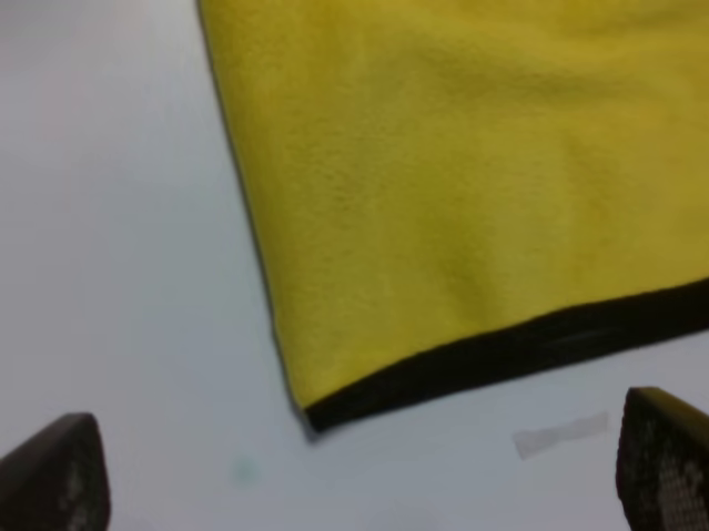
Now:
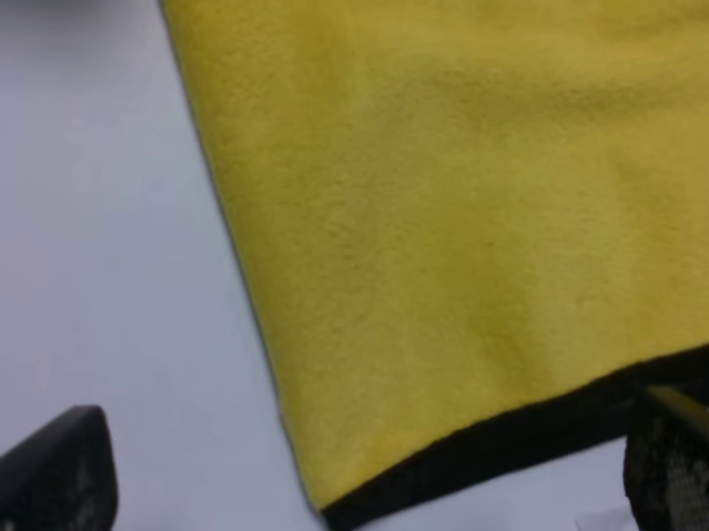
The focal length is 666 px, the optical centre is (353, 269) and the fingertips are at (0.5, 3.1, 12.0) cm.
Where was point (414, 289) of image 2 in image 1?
[393, 232]
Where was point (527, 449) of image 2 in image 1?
[477, 373]
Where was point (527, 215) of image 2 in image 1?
[491, 177]
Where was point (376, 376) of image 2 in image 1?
[358, 302]
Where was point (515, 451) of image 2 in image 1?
[468, 374]
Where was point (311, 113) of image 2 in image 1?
[316, 72]
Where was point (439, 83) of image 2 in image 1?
[425, 58]
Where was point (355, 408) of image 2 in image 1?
[339, 326]
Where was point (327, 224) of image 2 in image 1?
[325, 168]
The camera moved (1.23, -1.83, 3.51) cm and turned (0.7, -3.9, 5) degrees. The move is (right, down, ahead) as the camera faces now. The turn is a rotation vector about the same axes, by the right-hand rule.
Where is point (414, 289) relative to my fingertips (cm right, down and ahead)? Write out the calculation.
Match in image 1: (393, 232)
Lens distortion: small
Without the rotation = (393, 232) rotated by (-0.7, 3.9, -5) degrees = (436, 235)
Disparity in y = 235 - 289 = -54 px
Pixels from centre = 235 - 269 = -34 px
Depth = (focal length · move down - pixels from centre · move ahead) / disparity = (666 · (-1.83) - (-34) · 3.51) / (-54) = (-1218.78 - (-119.34)) / (-54) = -1099.44 / (-54) = 20.4 cm
Right of the camera = (x - centre x) · depth / focal length = (414 - 353) · 20.4 / 666 = 1.9 cm
Down from the camera = (y - centre y) · depth / focal length = (289 - 269) · 20.4 / 666 = 0.6 cm
From the fingertips = (right, down, depth) - fingertips = (1.9, 0.6, 20.4) - (0.5, 3.1, 12.0) = (1.4, -2.5, 8.4) cm
Between the fingers? no
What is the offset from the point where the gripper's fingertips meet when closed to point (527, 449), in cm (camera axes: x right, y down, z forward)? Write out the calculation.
Match in image 1: (477, 373)
Lens distortion: small
Without the rotation = (477, 373) rotated by (-0.7, 3.9, -5) degrees = (534, 370)
Disparity in y = 370 - 449 = -79 px
Pixels from centre = 370 - 269 = 101 px
Depth = (focal length · move down - pixels from centre · move ahead) / disparity = (666 · (-1.83) - 101 · 3.51) / (-79) = (-1218.78 - 354.51) / (-79) = -1573.29 / (-79) = 19.9 cm
Right of the camera = (x - centre x) · depth / focal length = (527 - 353) · 19.9 / 666 = 5.2 cm
Down from the camera = (y - centre y) · depth / focal length = (449 - 269) · 19.9 / 666 = 5.4 cm
From the fingertips = (right, down, depth) - fingertips = (5.2, 5.4, 19.9) - (0.5, 3.1, 12.0) = (4.7, 2.3, 7.9) cm
Between the fingers? no
